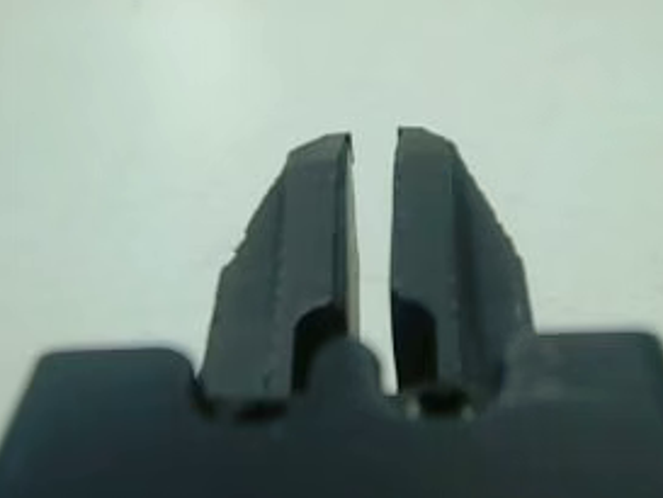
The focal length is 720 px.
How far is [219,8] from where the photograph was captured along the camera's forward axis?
53.4 centimetres

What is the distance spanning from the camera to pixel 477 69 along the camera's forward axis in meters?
0.418

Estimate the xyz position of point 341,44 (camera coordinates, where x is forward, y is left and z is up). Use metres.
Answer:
(0.463, -0.006, 0.134)

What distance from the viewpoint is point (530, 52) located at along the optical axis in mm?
427

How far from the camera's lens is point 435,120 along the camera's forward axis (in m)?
0.376

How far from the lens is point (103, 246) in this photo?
12.44 inches

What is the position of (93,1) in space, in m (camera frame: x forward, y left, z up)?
(0.574, 0.191, 0.200)

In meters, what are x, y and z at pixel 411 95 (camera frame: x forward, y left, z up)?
(0.399, -0.045, 0.086)

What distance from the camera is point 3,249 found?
0.321 m

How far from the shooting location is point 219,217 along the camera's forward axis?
32.5 cm

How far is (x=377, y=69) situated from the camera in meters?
0.430

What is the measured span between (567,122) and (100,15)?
1.207 ft

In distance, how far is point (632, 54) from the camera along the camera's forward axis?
1.357ft
